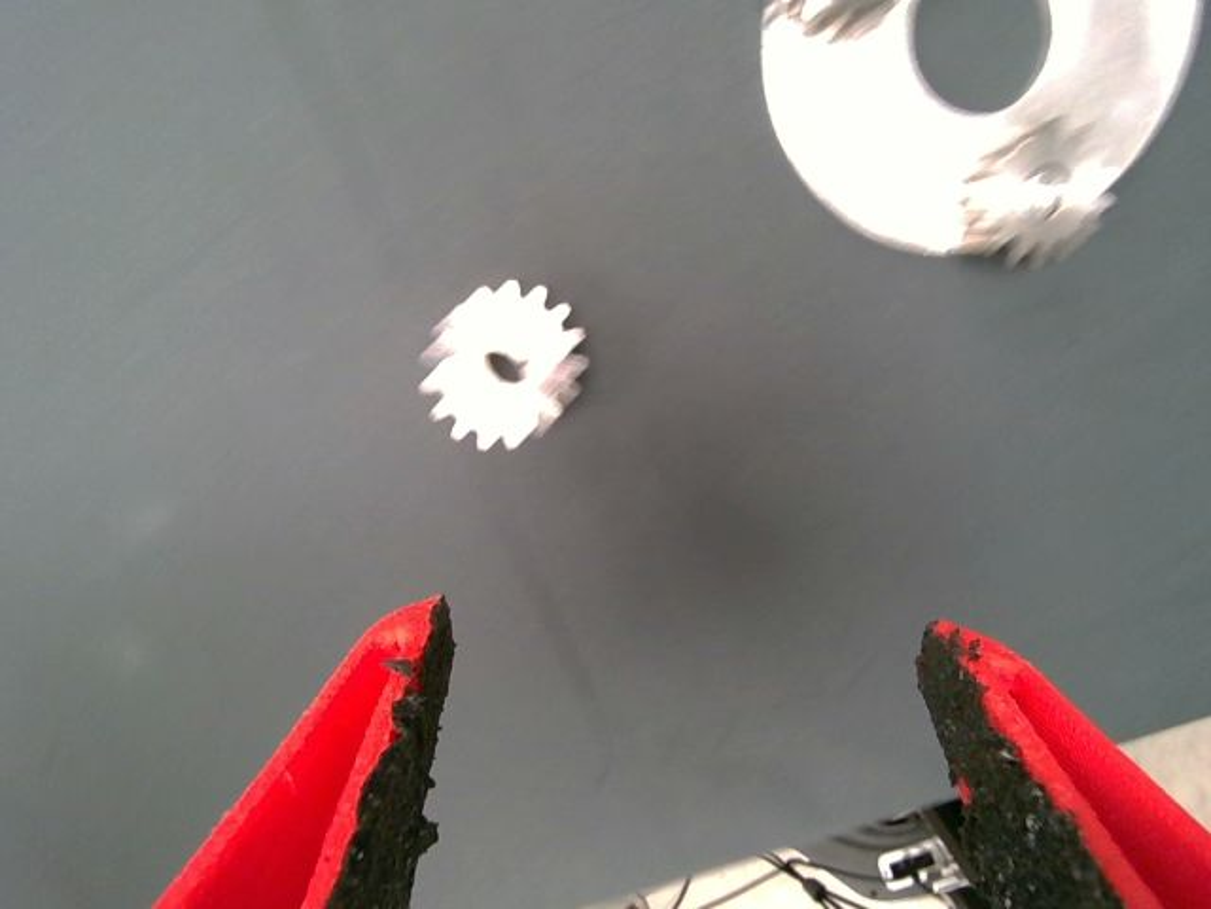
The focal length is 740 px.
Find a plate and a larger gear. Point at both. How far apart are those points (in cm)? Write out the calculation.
Plate: at (890, 171), depth ≈ 25.8 cm
Larger gear: at (504, 364), depth ≈ 26.5 cm
Offset in the image plane ≈ 15.2 cm
Depth offset = 26.5 − 25.8 = 0.7 cm
Total distance = √(offset in the image plane² + depth offset²) = √(15.2² + 0.7²) = 15.2 cm
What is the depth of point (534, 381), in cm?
25.7
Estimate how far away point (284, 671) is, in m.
0.320
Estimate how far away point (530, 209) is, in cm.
26.7
